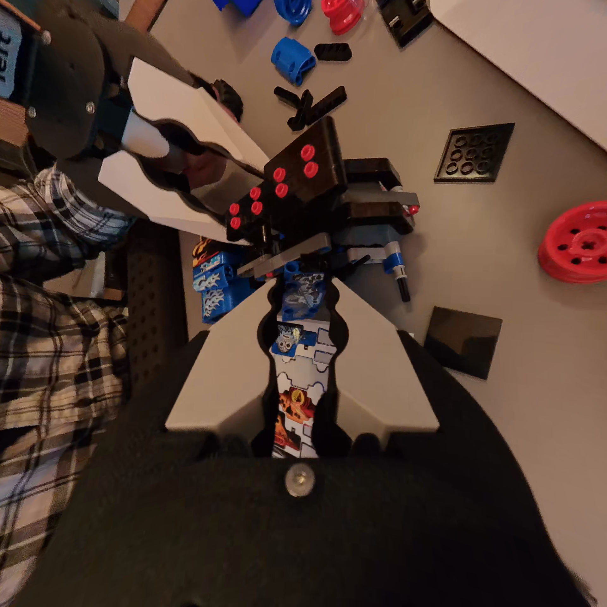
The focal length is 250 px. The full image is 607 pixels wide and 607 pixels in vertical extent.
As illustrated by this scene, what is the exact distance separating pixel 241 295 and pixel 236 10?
408mm

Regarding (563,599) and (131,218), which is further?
(131,218)

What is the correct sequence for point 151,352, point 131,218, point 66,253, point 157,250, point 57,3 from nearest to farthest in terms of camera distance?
point 57,3
point 151,352
point 157,250
point 131,218
point 66,253

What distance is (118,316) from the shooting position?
0.350 m

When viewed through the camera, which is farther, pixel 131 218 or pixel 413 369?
pixel 131 218

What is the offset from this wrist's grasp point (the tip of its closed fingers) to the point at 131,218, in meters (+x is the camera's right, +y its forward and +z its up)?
(-0.230, 0.188, 0.099)

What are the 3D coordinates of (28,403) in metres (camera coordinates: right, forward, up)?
(-0.252, 0.233, -0.092)

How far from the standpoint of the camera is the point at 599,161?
0.394 ft

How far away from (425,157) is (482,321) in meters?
0.110

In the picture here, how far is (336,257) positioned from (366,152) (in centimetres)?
10.4

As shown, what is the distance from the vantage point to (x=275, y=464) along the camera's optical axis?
52mm

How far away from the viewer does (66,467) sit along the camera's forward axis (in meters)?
0.238

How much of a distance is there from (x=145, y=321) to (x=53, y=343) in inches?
3.63

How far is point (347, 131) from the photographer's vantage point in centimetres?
20.4

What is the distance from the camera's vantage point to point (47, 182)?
32.1cm

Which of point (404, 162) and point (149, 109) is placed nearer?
point (149, 109)

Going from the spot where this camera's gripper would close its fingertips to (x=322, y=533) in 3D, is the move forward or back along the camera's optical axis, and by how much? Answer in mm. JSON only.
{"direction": "back", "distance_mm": 110}

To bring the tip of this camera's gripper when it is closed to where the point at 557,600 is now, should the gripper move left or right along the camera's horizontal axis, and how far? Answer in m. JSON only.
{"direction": "right", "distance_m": 0.038}

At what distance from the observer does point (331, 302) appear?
4.82 inches

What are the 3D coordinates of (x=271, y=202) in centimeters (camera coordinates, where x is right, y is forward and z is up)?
(-1.5, 11.5, 4.5)

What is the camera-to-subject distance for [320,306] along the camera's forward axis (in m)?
0.192

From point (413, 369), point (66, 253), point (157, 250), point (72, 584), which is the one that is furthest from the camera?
point (66, 253)

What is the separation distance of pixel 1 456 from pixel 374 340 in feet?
1.052

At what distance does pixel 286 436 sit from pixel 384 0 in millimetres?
336

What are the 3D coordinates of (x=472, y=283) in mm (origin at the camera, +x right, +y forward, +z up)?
(94, 142, 11)

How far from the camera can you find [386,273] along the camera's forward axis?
6.05 inches

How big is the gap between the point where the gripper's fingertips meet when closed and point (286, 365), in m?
0.082
